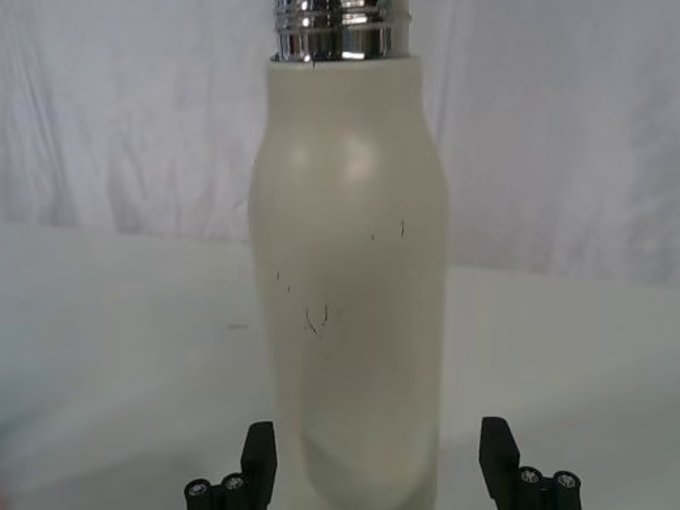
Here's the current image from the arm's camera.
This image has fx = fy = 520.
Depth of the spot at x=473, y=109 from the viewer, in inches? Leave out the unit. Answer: 19.7
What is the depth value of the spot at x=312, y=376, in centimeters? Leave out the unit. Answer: 16.7
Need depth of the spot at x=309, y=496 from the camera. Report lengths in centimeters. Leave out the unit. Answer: 19.2
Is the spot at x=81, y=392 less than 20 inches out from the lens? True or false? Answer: true
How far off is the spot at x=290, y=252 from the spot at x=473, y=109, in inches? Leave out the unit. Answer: 15.8
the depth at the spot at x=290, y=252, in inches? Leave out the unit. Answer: 6.0
